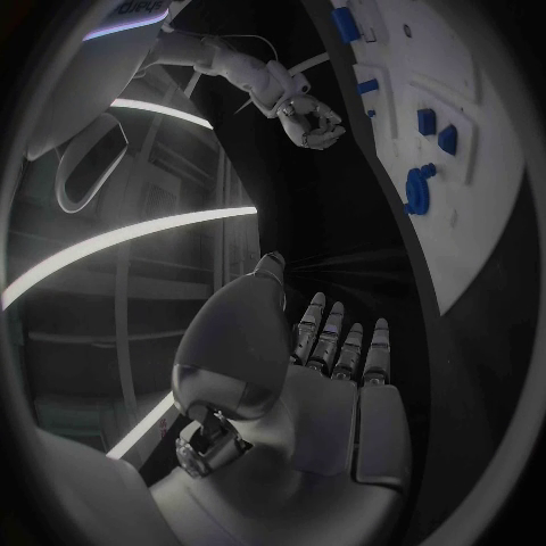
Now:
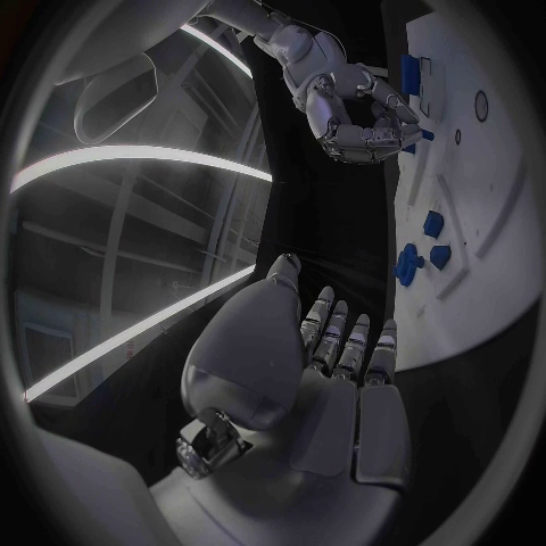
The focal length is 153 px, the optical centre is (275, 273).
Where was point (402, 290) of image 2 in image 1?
[422, 221]
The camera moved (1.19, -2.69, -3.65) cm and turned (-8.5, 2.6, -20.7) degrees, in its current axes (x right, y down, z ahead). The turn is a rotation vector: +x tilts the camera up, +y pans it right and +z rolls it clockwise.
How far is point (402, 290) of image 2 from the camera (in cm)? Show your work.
Match in image 1: (422, 221)
Lens distortion: too large to triangulate
Depth by eye ≈ 20.3 cm
